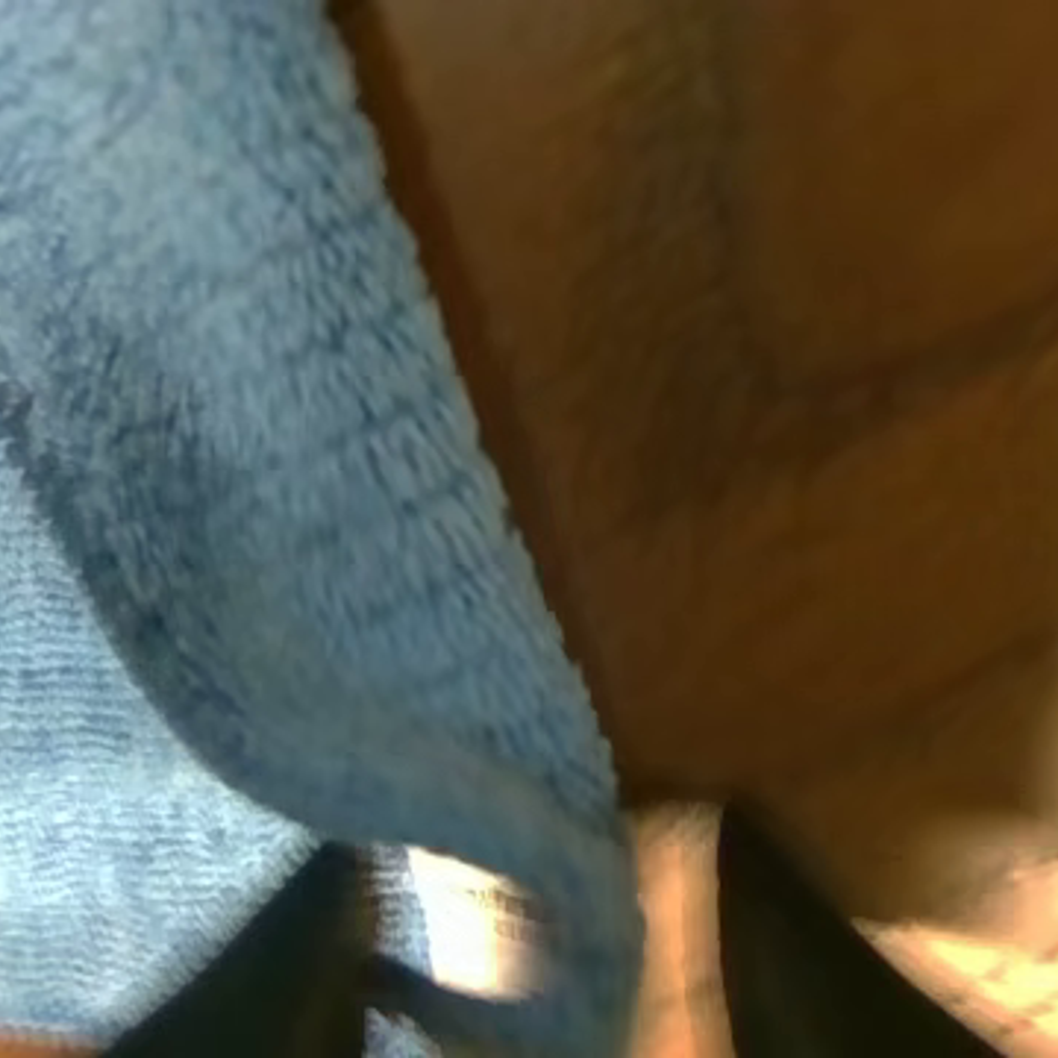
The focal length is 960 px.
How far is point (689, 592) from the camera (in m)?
0.087
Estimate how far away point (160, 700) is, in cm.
10.2
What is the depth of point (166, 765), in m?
0.107
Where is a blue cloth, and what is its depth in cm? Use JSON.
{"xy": [77, 618], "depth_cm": 10.2}
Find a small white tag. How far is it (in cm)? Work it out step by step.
Position in the image: (480, 912)
Edges: (423, 913), (545, 954)
Size in pixels = √((545 - 423)² + (954 - 913)²) = 129 px
Physical size ≈ 1.3 cm
Depth = focal length × physical size / size in pixels = 960 × 1.3 / 129 = 9.7 cm
